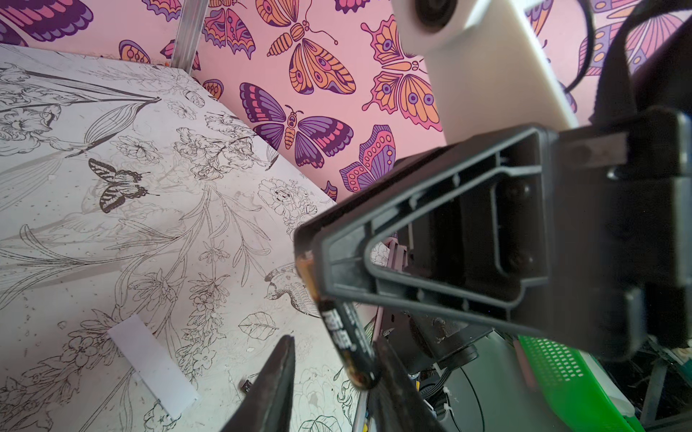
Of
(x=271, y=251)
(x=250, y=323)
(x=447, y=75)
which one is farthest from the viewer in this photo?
(x=271, y=251)

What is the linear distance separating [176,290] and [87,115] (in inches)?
12.08

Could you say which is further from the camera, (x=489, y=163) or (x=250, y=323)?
(x=250, y=323)

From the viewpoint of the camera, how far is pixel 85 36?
1.531ft

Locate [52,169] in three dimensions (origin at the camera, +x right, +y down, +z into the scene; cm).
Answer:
(-33.2, -4.7, 28.6)

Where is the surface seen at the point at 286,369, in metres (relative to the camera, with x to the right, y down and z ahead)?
(-0.015, 0.046, 0.075)

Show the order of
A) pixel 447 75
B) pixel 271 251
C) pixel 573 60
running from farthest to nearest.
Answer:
pixel 573 60 > pixel 271 251 > pixel 447 75

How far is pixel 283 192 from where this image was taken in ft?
1.73

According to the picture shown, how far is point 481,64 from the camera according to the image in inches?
3.73

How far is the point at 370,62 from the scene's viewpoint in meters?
0.52

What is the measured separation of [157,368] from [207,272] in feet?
0.36

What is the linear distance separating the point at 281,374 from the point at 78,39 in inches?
27.76

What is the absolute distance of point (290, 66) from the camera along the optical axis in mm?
583

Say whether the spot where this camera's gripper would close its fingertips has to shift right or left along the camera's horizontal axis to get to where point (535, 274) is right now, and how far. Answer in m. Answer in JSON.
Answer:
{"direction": "right", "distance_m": 0.063}

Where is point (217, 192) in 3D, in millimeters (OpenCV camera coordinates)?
(-198, -32, 414)

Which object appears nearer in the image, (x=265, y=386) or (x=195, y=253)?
(x=265, y=386)

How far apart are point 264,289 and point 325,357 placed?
11.9 centimetres

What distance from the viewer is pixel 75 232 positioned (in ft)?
0.84

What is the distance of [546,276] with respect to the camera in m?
0.08

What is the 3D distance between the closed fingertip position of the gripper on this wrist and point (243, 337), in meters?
0.23

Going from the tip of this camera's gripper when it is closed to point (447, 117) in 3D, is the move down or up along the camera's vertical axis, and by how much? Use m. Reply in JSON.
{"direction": "up", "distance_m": 0.092}

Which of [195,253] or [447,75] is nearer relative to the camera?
[447,75]

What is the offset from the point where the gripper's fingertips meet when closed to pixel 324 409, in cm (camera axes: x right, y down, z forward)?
(-1.1, 16.3, 18.6)

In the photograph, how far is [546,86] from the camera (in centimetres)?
8.7

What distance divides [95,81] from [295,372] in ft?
1.96

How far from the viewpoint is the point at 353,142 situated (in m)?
0.60

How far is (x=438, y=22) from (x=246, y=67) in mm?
649
